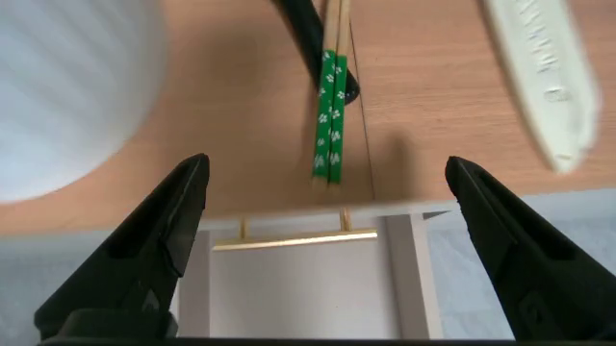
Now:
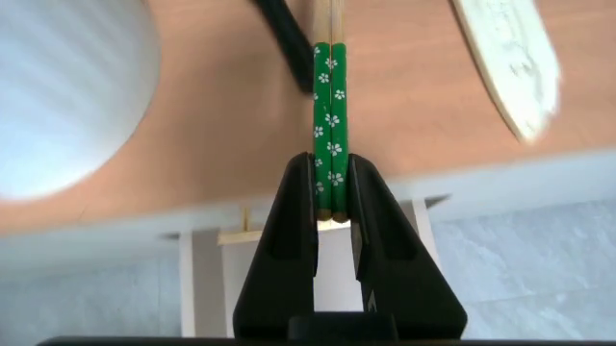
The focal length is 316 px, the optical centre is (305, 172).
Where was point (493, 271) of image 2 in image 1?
[476, 282]
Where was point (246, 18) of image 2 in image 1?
[262, 11]
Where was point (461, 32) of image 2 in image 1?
[495, 49]
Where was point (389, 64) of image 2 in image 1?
[417, 78]
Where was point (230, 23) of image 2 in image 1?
[244, 15]
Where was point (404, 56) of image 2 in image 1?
[434, 70]
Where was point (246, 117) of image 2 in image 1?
[257, 124]
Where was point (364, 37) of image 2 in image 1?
[391, 44]
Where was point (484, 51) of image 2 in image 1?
[521, 73]
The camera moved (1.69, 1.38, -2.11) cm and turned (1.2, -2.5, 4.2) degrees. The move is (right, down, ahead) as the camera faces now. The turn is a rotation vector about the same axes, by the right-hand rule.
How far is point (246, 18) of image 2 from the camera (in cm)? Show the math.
Same point in image 1: (262, 11)
Lens distortion: small
Without the rotation = (262, 11) rotated by (-1.2, 2.5, -4.2) degrees = (265, 23)
Disparity in x = 265 - 246 = 19 px
Pixels from centre = 265 - 305 = -40 px
Depth = (focal length * move right - pixels from centre * move ahead) / disparity = (316 * 1.69 - (-40) * (-2.11)) / 19 = (534.04 - 84.4) / 19 = 449.64 / 19 = 23.7 cm
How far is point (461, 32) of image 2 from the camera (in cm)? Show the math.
Same point in image 1: (495, 49)
Lens distortion: small
Without the rotation = (495, 49) rotated by (-1.2, 2.5, -4.2) degrees = (503, 39)
Disparity in x = 503 - 461 = 42 px
Pixels from centre = 503 - 305 = 198 px
Depth = (focal length * move right - pixels from centre * move ahead) / disparity = (316 * 1.69 - 198 * (-2.11)) / 42 = (534.04 - (-417.78)) / 42 = 951.82 / 42 = 22.7 cm
